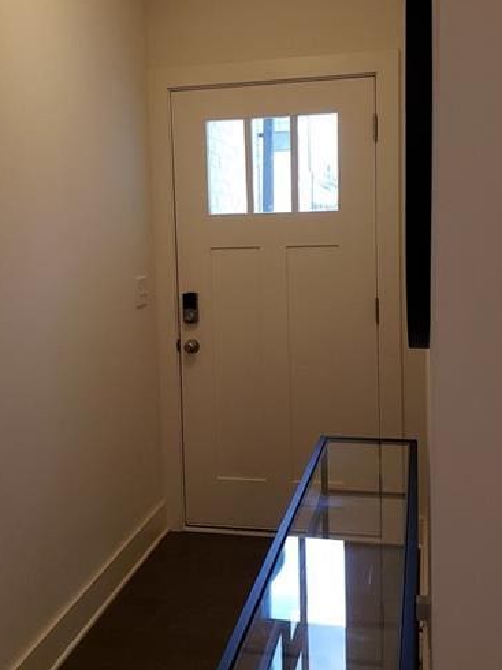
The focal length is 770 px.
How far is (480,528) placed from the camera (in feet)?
2.72

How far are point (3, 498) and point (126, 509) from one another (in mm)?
1033

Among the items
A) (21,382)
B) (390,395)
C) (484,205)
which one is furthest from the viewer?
(390,395)

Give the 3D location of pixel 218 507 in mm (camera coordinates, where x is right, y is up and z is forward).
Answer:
(-156, -812, 3725)

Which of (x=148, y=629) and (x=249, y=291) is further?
(x=249, y=291)

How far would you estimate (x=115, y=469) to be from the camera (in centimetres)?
315

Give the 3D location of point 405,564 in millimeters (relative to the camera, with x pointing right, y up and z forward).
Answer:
(317, -468, 1638)

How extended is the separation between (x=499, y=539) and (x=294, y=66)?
9.35ft

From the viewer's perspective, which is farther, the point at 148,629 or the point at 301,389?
the point at 301,389

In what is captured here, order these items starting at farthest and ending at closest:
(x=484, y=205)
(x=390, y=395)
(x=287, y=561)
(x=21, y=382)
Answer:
(x=390, y=395) → (x=21, y=382) → (x=287, y=561) → (x=484, y=205)

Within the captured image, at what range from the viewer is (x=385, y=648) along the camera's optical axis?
1393mm

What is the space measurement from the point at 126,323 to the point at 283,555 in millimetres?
1727

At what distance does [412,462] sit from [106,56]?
1.95 metres

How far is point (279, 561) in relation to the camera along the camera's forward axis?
1.68 meters

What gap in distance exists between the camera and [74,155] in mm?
2715

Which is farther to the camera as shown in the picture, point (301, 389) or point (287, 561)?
point (301, 389)

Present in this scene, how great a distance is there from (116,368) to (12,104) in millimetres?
1216

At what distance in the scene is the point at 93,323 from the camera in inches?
115

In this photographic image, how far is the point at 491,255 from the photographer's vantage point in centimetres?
78

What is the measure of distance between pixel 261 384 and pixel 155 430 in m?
0.54

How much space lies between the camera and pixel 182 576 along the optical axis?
3277mm

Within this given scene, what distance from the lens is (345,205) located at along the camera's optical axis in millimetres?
3388

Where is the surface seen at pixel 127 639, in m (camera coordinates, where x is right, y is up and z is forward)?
(-0.43, -1.07, 2.80)
